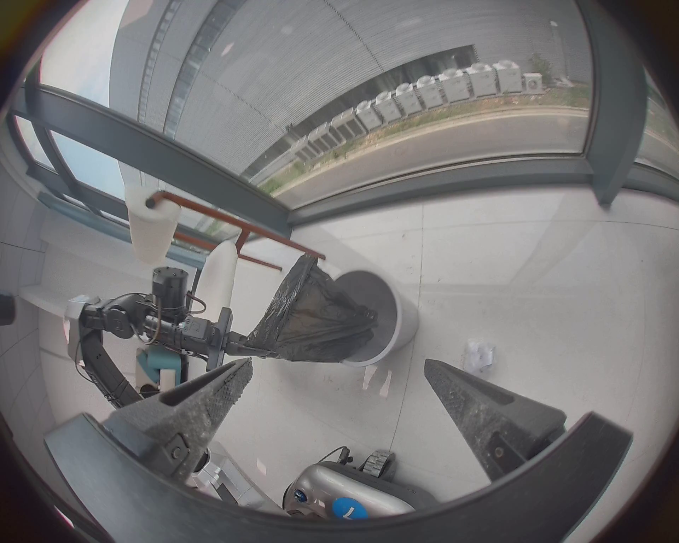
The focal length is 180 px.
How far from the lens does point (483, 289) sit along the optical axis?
0.436 metres

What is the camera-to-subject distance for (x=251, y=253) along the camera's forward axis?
1.398 m

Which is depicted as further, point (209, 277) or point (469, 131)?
point (209, 277)

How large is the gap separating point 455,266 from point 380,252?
0.898 feet

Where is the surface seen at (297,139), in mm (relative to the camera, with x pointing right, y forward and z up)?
(-146, 563, 480)

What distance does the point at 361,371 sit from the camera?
59.9 centimetres

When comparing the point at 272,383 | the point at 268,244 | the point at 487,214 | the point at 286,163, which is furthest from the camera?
the point at 268,244

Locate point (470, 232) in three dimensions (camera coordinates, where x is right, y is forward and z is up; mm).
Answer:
(418, 497, 129)

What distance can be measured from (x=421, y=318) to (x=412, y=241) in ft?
0.872

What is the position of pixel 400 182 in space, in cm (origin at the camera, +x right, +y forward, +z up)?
(24.1, 64.9, 35.0)

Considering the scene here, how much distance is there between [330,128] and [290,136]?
0.506ft

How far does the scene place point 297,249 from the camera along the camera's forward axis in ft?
2.447

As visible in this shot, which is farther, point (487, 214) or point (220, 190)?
point (220, 190)

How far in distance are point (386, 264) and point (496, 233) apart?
38.4 centimetres

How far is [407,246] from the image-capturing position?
24.51 inches

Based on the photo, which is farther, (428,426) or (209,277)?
(209,277)

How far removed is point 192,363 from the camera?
2.068 metres

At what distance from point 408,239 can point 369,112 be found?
0.433 metres

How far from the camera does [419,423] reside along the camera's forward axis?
16.77 inches

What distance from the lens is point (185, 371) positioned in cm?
213.6

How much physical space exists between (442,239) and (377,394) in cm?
55.6

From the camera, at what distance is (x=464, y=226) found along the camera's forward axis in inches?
20.18

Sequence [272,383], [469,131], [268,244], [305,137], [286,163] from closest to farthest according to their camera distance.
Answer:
[469,131], [305,137], [286,163], [272,383], [268,244]
